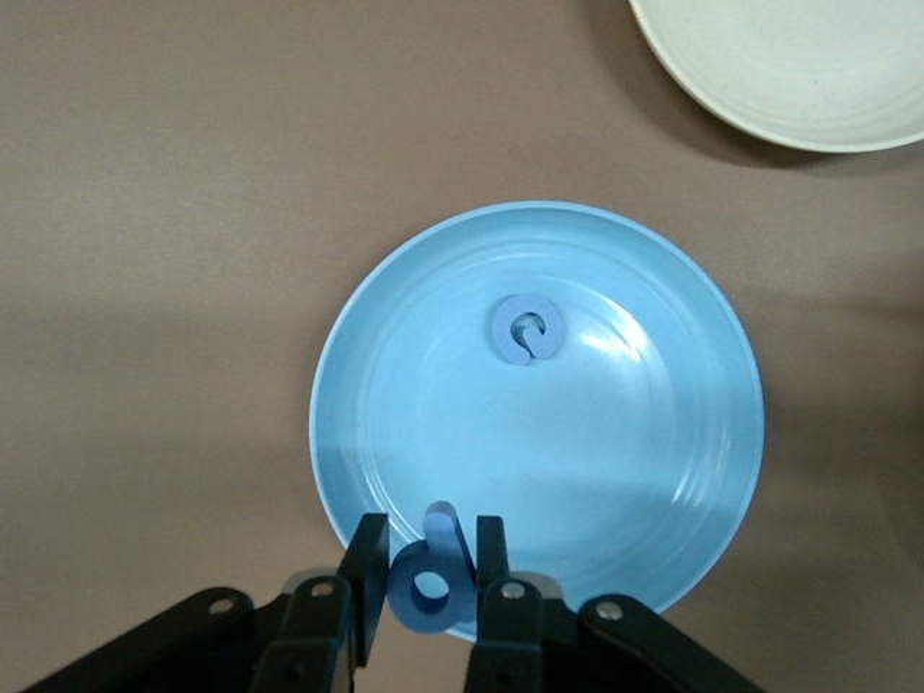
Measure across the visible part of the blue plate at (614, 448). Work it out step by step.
Real size ≈ 19.6 cm
Edge pixels: (330, 335), (760, 457)
Size in pixels = sqrt((760 - 330)^2 + (457 - 335)^2) = 447 px
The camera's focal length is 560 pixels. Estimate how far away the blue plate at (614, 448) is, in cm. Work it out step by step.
Depth = focal length * real size / size in pixels = 560 * 19.6 / 447 = 24.6 cm
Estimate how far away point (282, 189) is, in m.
0.263
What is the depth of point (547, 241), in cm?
25.2
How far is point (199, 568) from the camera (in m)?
0.276
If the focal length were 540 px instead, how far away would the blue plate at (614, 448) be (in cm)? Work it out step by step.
Depth = focal length * real size / size in pixels = 540 * 19.6 / 447 = 23.7 cm
